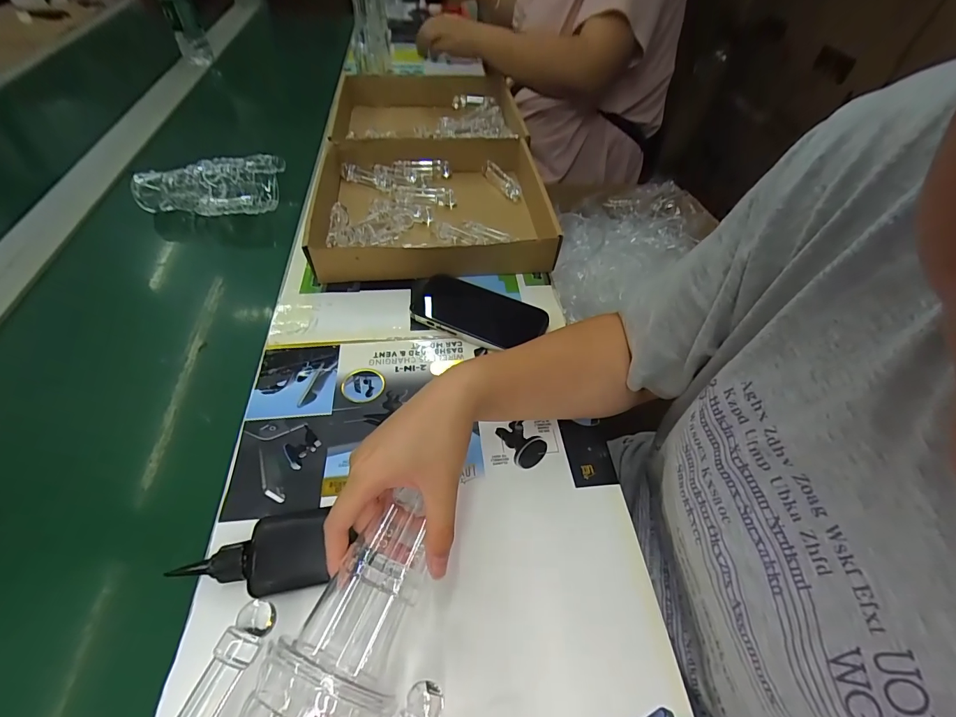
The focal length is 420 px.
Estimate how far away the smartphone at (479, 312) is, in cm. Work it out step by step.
Edge pixels: (412, 286), (544, 333)
Physical size across the view ≈ 16.4 cm
Apparent size = √((544 − 412)² + (333 − 286)²) = 140 px
Distance from the camera = focal length × physical size ÷ apparent size = 420 × 16.4 ÷ 140 = 49.2 cm
